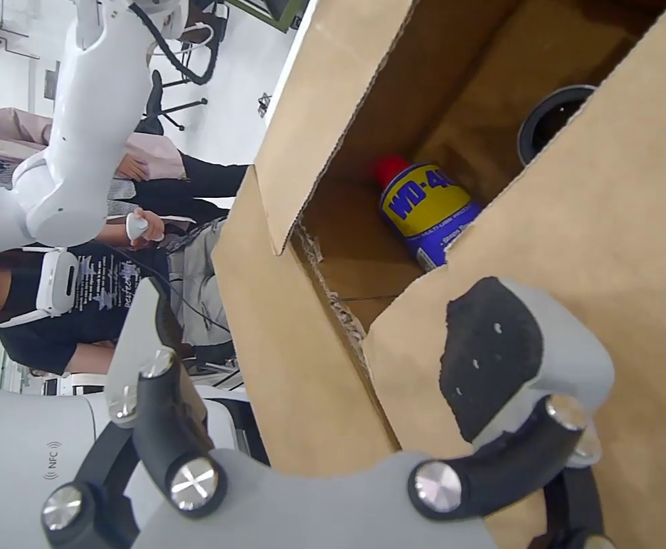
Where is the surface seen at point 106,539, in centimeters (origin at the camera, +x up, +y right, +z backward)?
(-5.3, -4.5, -6.1)

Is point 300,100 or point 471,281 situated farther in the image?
point 300,100

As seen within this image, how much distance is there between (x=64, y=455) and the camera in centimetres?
32.6

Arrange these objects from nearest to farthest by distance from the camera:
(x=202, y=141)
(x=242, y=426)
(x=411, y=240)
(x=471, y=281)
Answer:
(x=471, y=281), (x=411, y=240), (x=242, y=426), (x=202, y=141)

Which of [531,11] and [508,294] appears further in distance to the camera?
[531,11]

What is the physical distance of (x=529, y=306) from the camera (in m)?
0.080

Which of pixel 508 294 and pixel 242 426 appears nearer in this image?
pixel 508 294

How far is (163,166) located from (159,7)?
97.6 centimetres

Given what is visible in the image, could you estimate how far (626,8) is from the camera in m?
0.187

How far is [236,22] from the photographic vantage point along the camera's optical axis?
250.6 cm

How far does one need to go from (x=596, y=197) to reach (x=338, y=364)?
5.51 inches

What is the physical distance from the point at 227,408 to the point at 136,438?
19.14 inches

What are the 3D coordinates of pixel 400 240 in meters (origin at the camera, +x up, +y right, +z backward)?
(0.029, 0.055, -0.278)

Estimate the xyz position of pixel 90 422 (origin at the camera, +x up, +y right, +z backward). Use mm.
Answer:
(-174, -286, -367)

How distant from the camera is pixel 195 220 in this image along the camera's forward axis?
1199 millimetres

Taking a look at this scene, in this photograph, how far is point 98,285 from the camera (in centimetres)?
77.1

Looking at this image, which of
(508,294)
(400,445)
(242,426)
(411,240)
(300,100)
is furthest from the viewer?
(242,426)

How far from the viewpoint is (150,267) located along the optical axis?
0.876 meters

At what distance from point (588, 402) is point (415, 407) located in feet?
0.247

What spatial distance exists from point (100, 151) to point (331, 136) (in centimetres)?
33.5

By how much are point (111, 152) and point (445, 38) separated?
0.378 m

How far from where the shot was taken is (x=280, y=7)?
1.562 m

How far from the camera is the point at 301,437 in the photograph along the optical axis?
0.206m
